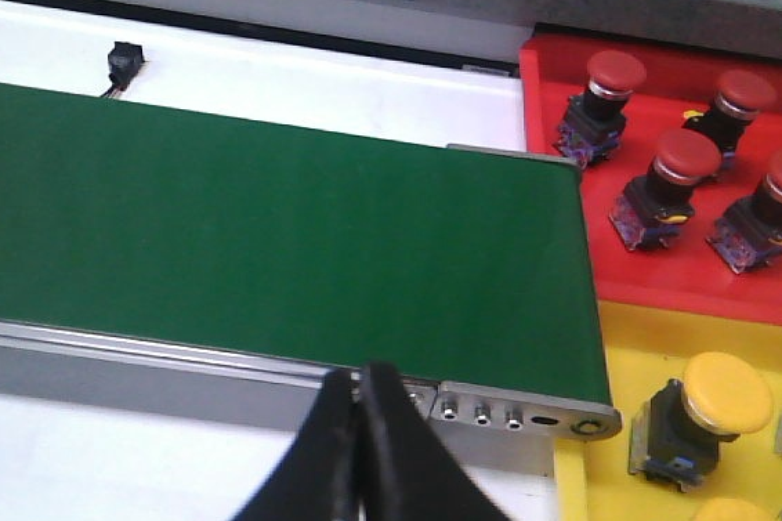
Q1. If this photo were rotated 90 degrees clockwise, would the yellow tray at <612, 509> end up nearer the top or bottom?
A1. bottom

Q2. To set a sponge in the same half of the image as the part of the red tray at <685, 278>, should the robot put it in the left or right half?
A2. right

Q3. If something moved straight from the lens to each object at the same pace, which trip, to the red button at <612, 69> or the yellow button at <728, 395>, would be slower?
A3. the red button

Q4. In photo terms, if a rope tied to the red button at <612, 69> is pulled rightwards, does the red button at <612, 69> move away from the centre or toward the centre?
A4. away from the centre

